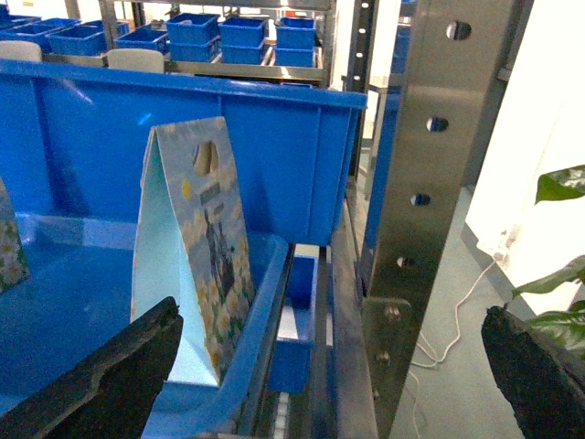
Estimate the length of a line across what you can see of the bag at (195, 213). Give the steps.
Actual size ≈ 16.6 cm
Endpoints: (189, 382), (199, 120)
Size in the image = √((199 − 189)² + (382 − 120)²) = 262 px
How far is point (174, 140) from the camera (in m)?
0.202
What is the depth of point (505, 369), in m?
0.091
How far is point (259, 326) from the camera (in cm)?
24.6
